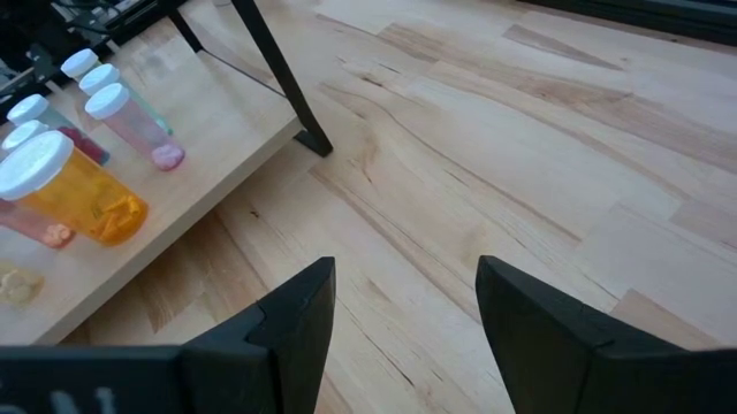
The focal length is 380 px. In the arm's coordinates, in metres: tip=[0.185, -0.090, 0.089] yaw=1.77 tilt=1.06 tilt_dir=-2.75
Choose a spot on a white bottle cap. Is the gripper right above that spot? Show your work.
White bottle cap: pixel (104, 75)
Where the gripper would land: (458, 366)
Gap right in the picture: about -0.202 m
Gap up in the picture: about 0.178 m
Picture right, in the arm's axes = (cos(yaw), sin(yaw)) = (cos(1.77), sin(1.77)) = (-0.198, 0.980)
Picture up, in the arm's axes = (-sin(yaw), cos(yaw)) = (-0.980, -0.198)
Move = gap right * picture right + gap up * picture up = -0.202 * (-0.198, 0.980) + 0.178 * (-0.980, -0.198) = (-0.134, -0.233) m
Goal = tip + move = (0.185, -0.090) + (-0.134, -0.233) = (0.051, -0.323) m
Length of the move = sqrt((-0.134)^2 + (-0.233)^2) = 0.269 m
Lined up (within 0.02 m)? 0.269 >= 0.02, so no
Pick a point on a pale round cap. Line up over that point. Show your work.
Pale round cap: pixel (29, 108)
Where the gripper would land: (458, 366)
Gap right in the picture: about -0.265 m
Gap up in the picture: about 0.168 m
Picture right, in the arm's axes = (cos(yaw), sin(yaw)) = (cos(1.77), sin(1.77)) = (-0.198, 0.980)
Picture up, in the arm's axes = (-sin(yaw), cos(yaw)) = (-0.980, -0.198)
Move = gap right * picture right + gap up * picture up = -0.265 * (-0.198, 0.980) + 0.168 * (-0.980, -0.198) = (-0.112, -0.293) m
Goal = tip + move = (0.185, -0.090) + (-0.112, -0.293) = (0.073, -0.383) m
Length of the move = sqrt((-0.112)^2 + (-0.293)^2) = 0.314 m
Already lined up (within 0.02 m)? 0.314 >= 0.02, so no
